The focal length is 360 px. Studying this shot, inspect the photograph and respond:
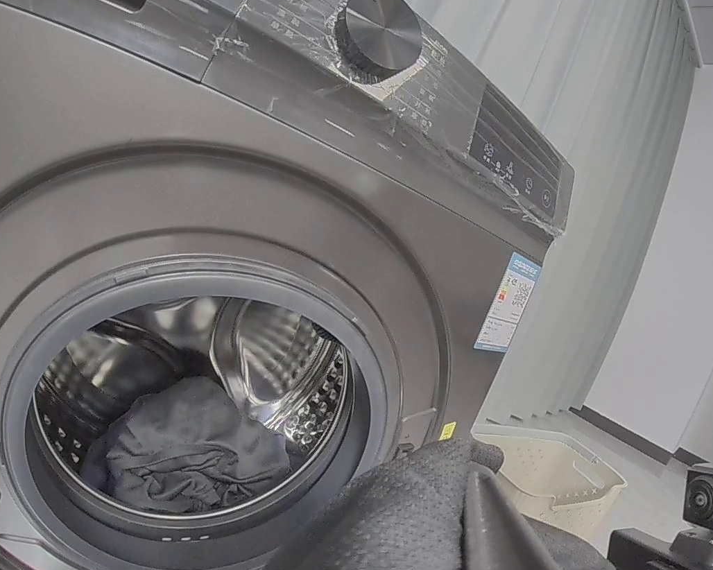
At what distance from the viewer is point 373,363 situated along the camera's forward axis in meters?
0.309

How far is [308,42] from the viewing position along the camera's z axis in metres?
0.189

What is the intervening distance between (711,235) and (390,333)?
8.336 feet

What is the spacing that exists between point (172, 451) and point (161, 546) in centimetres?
11.1

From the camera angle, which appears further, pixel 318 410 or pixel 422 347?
pixel 318 410

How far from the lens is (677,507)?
1.080 meters

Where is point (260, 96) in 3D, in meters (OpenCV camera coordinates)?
(-0.060, -0.108, 0.197)

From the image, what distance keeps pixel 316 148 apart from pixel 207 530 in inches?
16.05

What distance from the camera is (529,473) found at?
837 mm

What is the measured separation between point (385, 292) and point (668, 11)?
8.699ft

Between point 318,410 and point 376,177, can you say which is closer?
point 376,177

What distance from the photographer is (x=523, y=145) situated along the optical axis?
0.998ft

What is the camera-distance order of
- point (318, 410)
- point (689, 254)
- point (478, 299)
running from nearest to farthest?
1. point (478, 299)
2. point (318, 410)
3. point (689, 254)

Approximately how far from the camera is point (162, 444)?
396 mm

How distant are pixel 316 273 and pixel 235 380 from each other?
0.382 m

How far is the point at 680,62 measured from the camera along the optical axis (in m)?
1.515

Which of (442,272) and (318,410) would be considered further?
(318,410)

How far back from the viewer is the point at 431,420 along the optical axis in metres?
0.378

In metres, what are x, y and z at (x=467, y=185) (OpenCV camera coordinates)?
(0.091, -0.085, 0.286)

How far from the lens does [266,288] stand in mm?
245

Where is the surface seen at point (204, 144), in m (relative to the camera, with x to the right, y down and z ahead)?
(-0.089, -0.078, 0.196)

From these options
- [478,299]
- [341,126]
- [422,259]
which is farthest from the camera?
[478,299]

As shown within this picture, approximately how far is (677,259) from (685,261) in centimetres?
5.8
